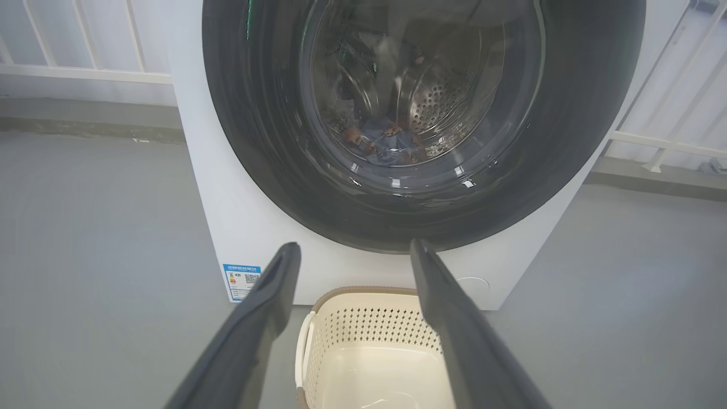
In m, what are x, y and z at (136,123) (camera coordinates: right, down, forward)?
(-0.771, -0.259, 0.930)

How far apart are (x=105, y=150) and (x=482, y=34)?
1141 mm

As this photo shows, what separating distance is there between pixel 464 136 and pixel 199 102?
349 millimetres

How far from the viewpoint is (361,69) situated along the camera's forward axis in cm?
34.7

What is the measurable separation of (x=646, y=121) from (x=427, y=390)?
4.979ft

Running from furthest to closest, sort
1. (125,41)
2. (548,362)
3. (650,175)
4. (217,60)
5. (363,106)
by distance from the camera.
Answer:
(650,175)
(125,41)
(548,362)
(363,106)
(217,60)

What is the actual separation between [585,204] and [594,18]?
42.52 inches

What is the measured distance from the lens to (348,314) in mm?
494

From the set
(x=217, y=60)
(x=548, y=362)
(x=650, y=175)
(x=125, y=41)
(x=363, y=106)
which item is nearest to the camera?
(x=217, y=60)

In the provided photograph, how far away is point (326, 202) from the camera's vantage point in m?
0.386

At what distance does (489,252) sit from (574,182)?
0.172m

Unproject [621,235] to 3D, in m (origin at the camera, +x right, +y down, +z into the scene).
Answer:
(0.905, 0.127, 0.936)

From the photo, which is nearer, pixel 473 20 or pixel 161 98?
pixel 473 20

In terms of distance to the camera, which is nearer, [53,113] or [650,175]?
[53,113]

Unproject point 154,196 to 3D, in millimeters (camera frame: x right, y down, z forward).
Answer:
(-584, -7, 773)

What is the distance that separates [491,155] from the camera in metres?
0.374

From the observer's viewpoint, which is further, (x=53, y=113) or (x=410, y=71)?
(x=53, y=113)

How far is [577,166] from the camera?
1.140 feet

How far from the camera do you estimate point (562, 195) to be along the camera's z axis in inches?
16.77

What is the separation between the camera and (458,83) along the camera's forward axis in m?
0.352

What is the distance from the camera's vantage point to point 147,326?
1.687 feet

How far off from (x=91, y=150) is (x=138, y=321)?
705mm

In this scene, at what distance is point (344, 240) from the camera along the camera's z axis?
416 mm
